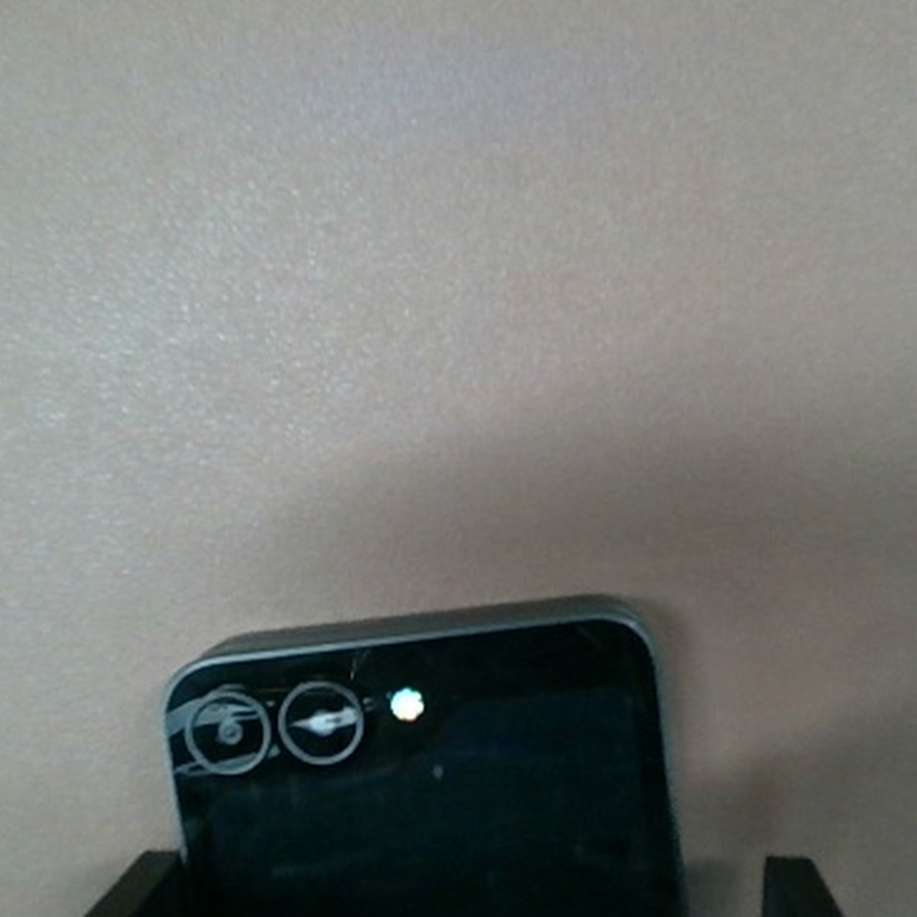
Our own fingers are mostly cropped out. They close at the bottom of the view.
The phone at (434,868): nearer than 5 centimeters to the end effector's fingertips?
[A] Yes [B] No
A
